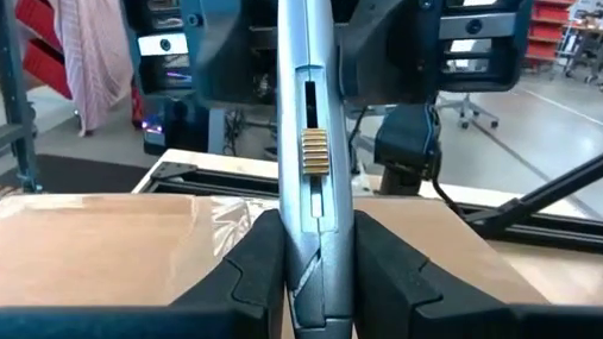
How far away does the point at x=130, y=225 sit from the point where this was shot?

225 mm.

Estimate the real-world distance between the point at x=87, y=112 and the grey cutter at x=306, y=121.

2894 mm.

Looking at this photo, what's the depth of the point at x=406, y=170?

558 mm.

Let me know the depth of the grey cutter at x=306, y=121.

103 mm.

